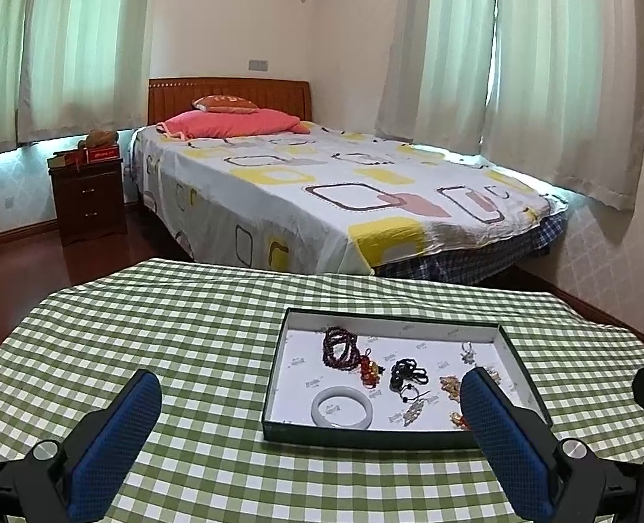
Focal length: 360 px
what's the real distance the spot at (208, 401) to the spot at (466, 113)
6.4ft

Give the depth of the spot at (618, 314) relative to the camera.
4.6ft

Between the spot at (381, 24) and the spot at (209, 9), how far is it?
4.1ft

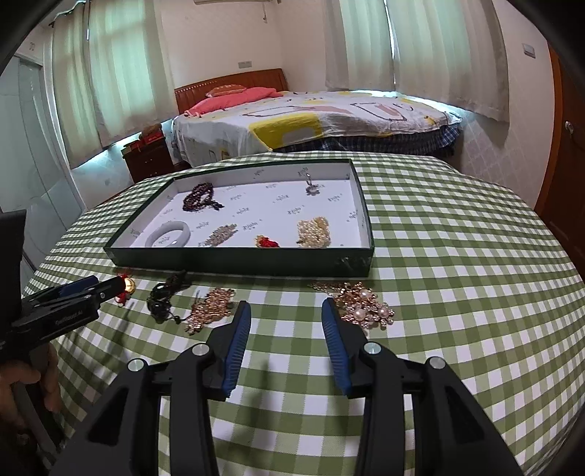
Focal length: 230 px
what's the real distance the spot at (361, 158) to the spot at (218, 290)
1.4ft

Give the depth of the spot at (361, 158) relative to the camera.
1.5ft

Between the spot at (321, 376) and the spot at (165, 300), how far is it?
0.5ft

